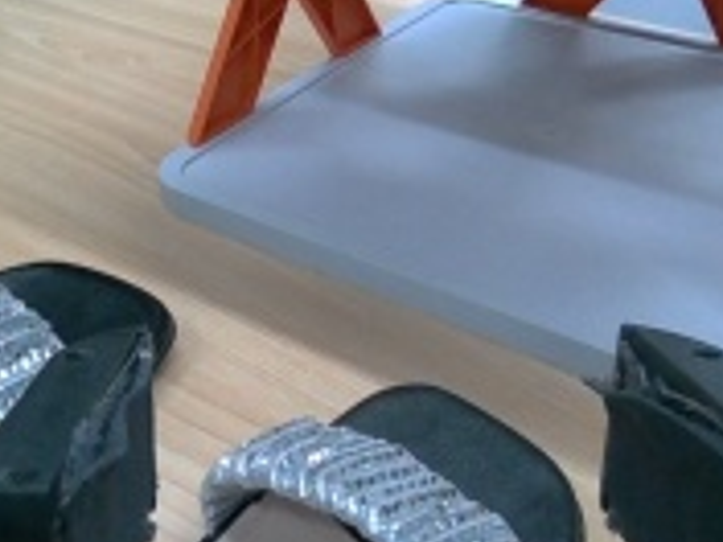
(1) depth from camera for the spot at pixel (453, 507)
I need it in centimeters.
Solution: 18.1
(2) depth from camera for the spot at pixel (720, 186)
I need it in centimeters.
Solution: 35.6
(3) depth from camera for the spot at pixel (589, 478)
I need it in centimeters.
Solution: 24.7
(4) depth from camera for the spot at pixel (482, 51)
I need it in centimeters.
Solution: 46.3
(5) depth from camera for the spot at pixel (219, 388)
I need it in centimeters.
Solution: 27.5
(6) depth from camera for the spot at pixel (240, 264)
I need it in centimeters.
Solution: 32.7
